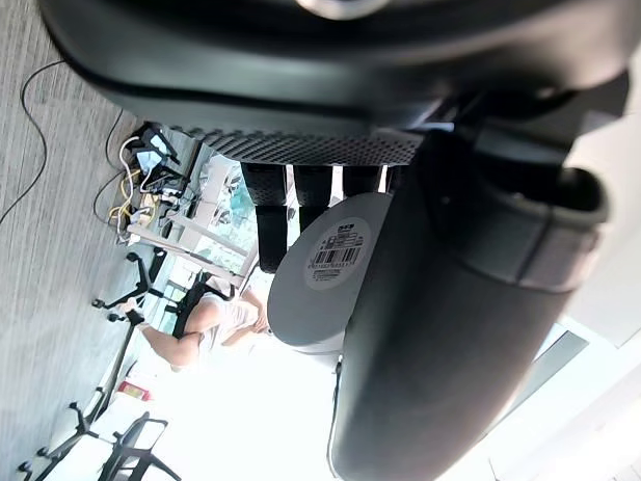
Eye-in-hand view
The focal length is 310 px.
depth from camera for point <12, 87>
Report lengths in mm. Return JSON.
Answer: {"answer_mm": 897}
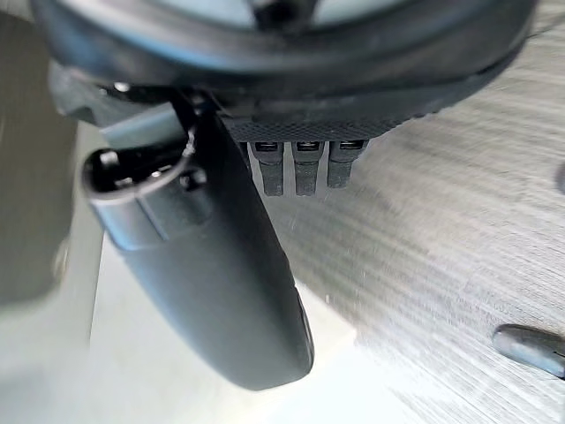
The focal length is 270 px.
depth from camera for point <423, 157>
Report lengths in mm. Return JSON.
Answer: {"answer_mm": 595}
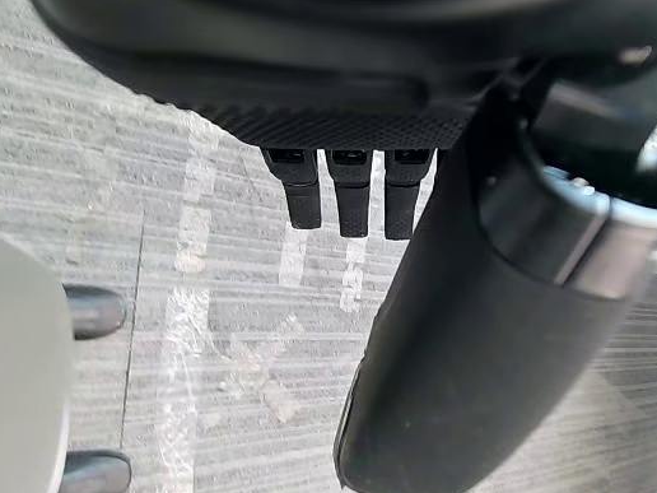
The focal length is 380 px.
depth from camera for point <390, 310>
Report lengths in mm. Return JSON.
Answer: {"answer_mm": 65}
